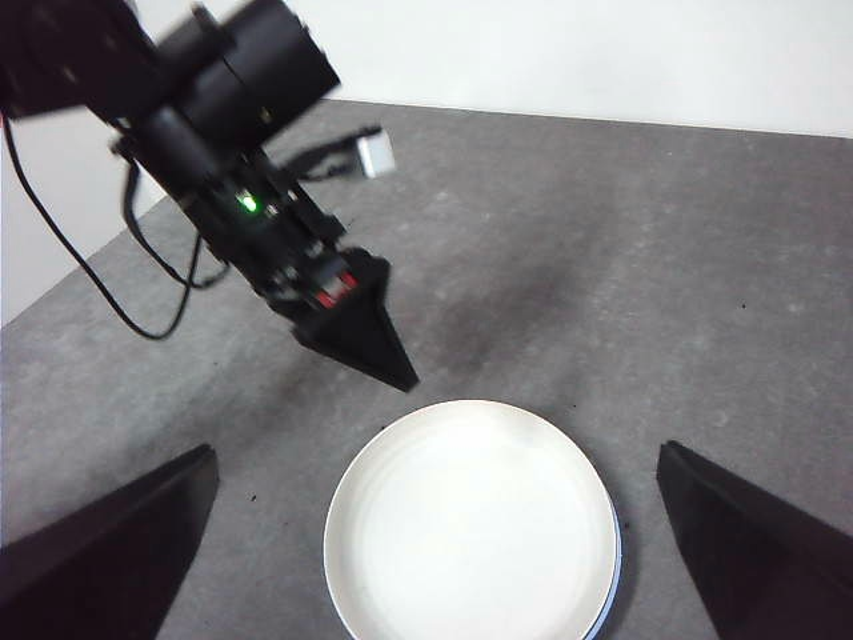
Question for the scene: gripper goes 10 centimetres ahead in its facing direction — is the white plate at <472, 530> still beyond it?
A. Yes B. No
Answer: A
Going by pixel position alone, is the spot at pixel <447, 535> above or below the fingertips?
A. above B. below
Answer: B
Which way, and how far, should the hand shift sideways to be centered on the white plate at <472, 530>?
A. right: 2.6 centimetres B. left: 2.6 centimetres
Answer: A
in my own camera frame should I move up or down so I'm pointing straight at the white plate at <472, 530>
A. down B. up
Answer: A
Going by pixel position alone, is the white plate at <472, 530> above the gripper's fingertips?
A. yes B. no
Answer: B
